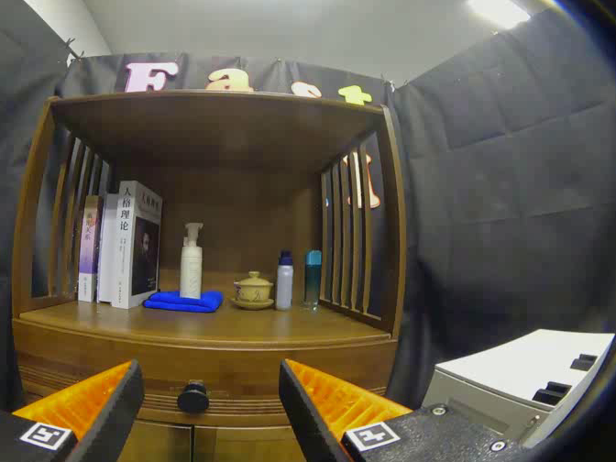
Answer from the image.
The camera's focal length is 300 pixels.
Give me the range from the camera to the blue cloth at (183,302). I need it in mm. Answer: 494
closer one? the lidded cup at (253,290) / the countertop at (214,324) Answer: countertop
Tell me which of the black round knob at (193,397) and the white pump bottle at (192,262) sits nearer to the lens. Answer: black round knob
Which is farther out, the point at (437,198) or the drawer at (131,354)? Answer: point at (437,198)
